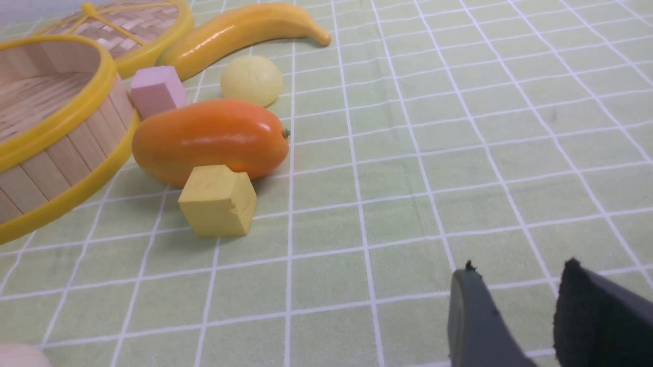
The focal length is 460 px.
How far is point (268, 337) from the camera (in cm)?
23.6
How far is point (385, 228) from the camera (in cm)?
27.7
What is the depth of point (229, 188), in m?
0.276
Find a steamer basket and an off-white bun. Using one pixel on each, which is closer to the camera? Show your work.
Steamer basket: at (69, 116), depth: about 31.8 cm
Off-white bun: at (252, 79), depth: about 38.6 cm
Comparison: 31.8 < 38.6
Closer to the camera: steamer basket
